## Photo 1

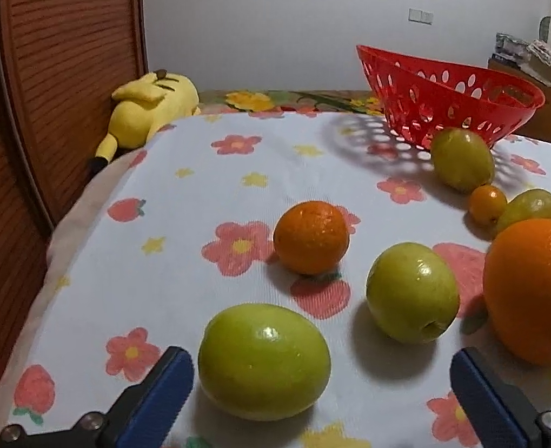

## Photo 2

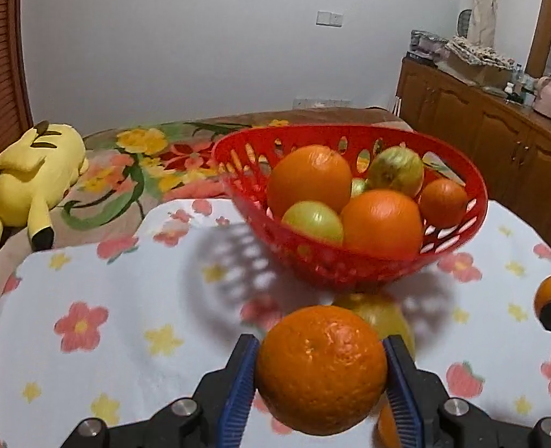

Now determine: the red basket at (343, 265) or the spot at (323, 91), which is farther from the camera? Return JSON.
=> {"estimate": "spot at (323, 91)"}
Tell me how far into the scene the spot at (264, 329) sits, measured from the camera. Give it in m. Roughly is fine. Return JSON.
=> {"estimate_m": 0.25}
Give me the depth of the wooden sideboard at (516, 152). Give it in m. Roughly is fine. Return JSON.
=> {"estimate_m": 1.24}
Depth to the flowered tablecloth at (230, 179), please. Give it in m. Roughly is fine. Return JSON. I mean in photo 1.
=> {"estimate_m": 0.30}
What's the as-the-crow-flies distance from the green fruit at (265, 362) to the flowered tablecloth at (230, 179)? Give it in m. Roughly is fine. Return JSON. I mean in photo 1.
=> {"estimate_m": 0.21}
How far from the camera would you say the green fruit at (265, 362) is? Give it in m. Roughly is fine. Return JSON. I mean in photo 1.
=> {"estimate_m": 0.11}
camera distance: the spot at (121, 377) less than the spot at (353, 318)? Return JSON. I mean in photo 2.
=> {"estimate": false}
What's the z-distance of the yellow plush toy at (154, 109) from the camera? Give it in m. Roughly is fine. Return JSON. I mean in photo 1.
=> {"estimate_m": 0.87}
